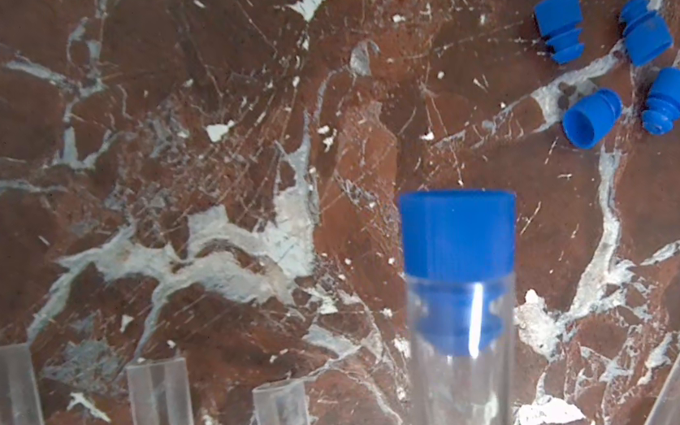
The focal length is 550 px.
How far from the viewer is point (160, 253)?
7.27 inches

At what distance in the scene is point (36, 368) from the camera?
177mm

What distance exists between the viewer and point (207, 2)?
196 mm

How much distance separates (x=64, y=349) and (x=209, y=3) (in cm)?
10.7

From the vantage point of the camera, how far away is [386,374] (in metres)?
0.18

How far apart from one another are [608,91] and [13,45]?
0.19 meters

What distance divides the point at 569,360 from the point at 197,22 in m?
0.17

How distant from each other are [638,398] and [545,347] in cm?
4.6

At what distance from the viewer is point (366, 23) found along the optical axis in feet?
0.66

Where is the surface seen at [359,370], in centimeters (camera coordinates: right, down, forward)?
(0.7, 5.1, 18.4)

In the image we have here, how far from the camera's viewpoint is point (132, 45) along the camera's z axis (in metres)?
0.19

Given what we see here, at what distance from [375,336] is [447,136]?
0.07m

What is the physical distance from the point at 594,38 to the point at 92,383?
20.6 centimetres

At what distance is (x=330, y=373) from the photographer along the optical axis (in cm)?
18.3

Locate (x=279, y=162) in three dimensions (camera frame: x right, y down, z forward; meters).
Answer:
(-0.017, -0.013, 0.191)

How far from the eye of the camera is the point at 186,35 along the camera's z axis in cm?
19.4

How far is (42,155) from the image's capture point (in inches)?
7.32

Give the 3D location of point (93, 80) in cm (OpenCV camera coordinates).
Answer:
(-6.8, -3.4, 19.0)
